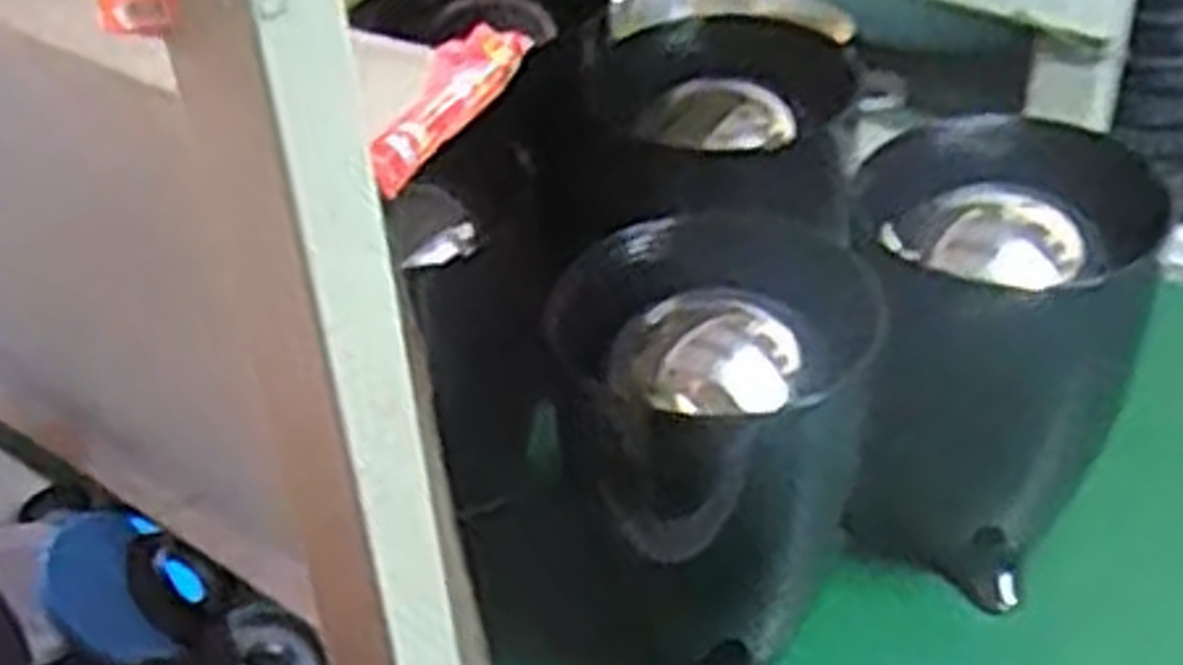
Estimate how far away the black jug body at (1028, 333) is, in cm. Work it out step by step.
Edge pixels: (1035, 117), (919, 567)
Physical span ≈ 21.5 cm
Apparent span = √((1035 - 919)² + (567 - 117)²) = 465 px
Focal length ≈ 1500 px
Depth = focal length · physical span / apparent span = 1500 · 21.5 / 465 = 69.4 cm
